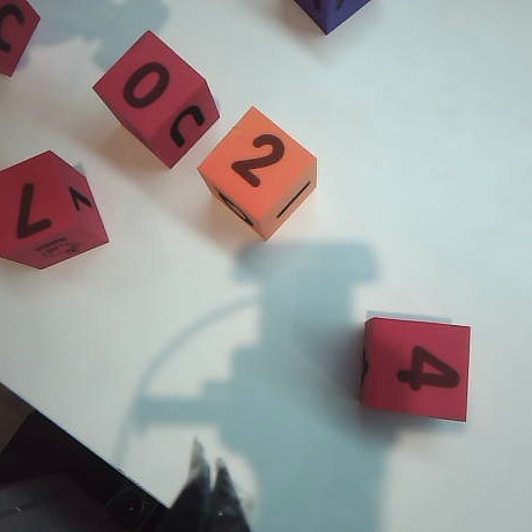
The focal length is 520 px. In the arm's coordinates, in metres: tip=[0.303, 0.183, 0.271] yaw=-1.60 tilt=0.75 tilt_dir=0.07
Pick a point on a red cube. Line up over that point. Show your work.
Red cube: pixel (416, 361)
Where the gripper would land: (282, 411)
Offset right in the picture: about 0.073 m
Offset up in the picture: about 0.030 m
Picture right, in the arm's axes = (cos(yaw), sin(yaw)) = (cos(-1.60), sin(-1.60)) = (-0.029, -1.000)
Picture up, in the arm's axes = (-sin(yaw), cos(yaw)) = (1.000, -0.029)
Move = offset right * picture right + offset up * picture up = 0.073 * (-0.029, -1.000) + 0.030 * (1.000, -0.029) = (0.028, -0.074) m
New position = tip + move = (0.303, 0.183) + (0.028, -0.074) = (0.331, 0.109) m
Length of the move = sqrt(0.028^2 + (-0.074)^2) = 0.079 m
Lined up to begin with (within 0.02 m)? 0.079 >= 0.02, so no
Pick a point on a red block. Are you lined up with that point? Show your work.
Red block: pixel (38, 205)
Where the gripper would land: (282, 411)
Offset right in the picture: about -0.144 m
Offset up in the picture: about 0.118 m
Picture right, in the arm's axes = (cos(yaw), sin(yaw)) = (cos(-1.60), sin(-1.60)) = (-0.029, -1.000)
Picture up, in the arm's axes = (-sin(yaw), cos(yaw)) = (1.000, -0.029)
Move = offset right * picture right + offset up * picture up = -0.144 * (-0.029, -1.000) + 0.118 * (1.000, -0.029) = (0.122, 0.141) m
New position = tip + move = (0.303, 0.183) + (0.122, 0.141) = (0.425, 0.324) m
Length of the move = sqrt(0.122^2 + 0.141^2) = 0.186 m
Lined up (within 0.02 m)? 0.186 >= 0.02, so no
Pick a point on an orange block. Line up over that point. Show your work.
Orange block: pixel (259, 170)
Where the gripper would land: (282, 411)
Offset right in the picture: about -0.012 m
Offset up in the picture: about 0.138 m
Picture right, in the arm's axes = (cos(yaw), sin(yaw)) = (cos(-1.60), sin(-1.60)) = (-0.029, -1.000)
Picture up, in the arm's axes = (-sin(yaw), cos(yaw)) = (1.000, -0.029)
Move = offset right * picture right + offset up * picture up = -0.012 * (-0.029, -1.000) + 0.138 * (1.000, -0.029) = (0.138, 0.008) m
New position = tip + move = (0.303, 0.183) + (0.138, 0.008) = (0.441, 0.191) m
Length of the move = sqrt(0.138^2 + 0.008^2) = 0.138 m
Lined up to begin with (within 0.02 m)? 0.138 >= 0.02, so no
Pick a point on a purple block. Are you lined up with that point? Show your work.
Purple block: pixel (326, 22)
Where the gripper would land: (282, 411)
Offset right in the picture: about 0.027 m
Offset up in the picture: about 0.255 m
Picture right, in the arm's axes = (cos(yaw), sin(yaw)) = (cos(-1.60), sin(-1.60)) = (-0.029, -1.000)
Picture up, in the arm's axes = (-sin(yaw), cos(yaw)) = (1.000, -0.029)
Move = offset right * picture right + offset up * picture up = 0.027 * (-0.029, -1.000) + 0.255 * (1.000, -0.029) = (0.254, -0.034) m
New position = tip + move = (0.303, 0.183) + (0.254, -0.034) = (0.557, 0.149) m
Length of the move = sqrt(0.254^2 + (-0.034)^2) = 0.256 m
Lined up (within 0.02 m)? 0.256 >= 0.02, so no
